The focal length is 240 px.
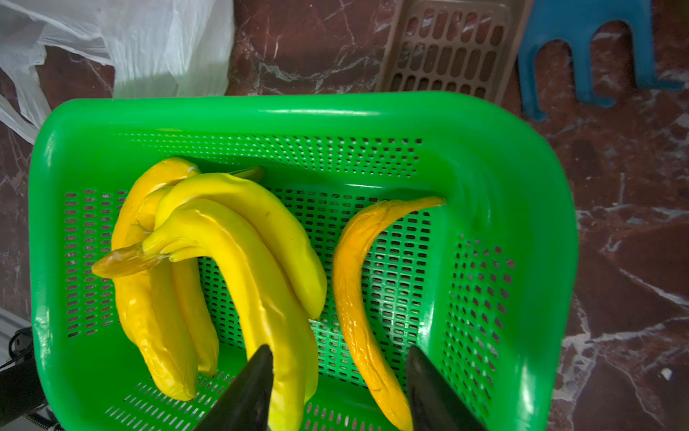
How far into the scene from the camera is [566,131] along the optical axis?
17.6cm

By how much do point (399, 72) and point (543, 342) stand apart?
194mm

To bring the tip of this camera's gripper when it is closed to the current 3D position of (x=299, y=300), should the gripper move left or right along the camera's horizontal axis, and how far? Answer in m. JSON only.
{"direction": "left", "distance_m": 0.027}

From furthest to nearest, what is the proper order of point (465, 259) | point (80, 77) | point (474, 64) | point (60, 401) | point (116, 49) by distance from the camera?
point (80, 77) > point (116, 49) > point (60, 401) > point (474, 64) > point (465, 259)

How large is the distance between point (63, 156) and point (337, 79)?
0.241m

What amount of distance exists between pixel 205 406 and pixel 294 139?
0.801 feet

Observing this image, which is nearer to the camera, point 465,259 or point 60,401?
point 465,259

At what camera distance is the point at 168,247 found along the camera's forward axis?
0.186 meters

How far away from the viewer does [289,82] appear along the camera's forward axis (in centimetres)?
23.5

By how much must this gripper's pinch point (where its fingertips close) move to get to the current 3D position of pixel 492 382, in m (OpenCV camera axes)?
(0.081, 0.030, 0.031)

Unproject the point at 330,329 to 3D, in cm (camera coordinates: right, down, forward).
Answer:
(-0.6, 10.2, 23.5)

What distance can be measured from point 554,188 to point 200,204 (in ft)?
0.643

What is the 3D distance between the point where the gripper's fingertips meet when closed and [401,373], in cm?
16.0

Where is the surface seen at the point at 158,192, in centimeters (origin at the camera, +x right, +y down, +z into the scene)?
(-15.6, -2.0, 21.2)

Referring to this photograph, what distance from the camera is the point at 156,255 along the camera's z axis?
191mm

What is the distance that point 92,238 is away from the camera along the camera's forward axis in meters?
0.235

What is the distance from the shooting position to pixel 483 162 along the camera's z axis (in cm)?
12.0

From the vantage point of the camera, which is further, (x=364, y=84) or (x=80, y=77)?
(x=80, y=77)

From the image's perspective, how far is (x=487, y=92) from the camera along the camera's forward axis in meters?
0.185

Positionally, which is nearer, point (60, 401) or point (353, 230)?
point (353, 230)

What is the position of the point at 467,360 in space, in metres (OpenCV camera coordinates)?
(0.084, 0.085, 0.154)

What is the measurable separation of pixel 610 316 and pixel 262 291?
0.248 m

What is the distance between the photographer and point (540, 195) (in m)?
0.104

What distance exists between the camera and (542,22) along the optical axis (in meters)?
0.170

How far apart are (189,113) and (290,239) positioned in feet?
0.318

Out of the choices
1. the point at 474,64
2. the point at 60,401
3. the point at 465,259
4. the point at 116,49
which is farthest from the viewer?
the point at 116,49

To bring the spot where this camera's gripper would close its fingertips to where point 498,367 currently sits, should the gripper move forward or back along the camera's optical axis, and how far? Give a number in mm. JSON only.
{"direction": "forward", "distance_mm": 27}
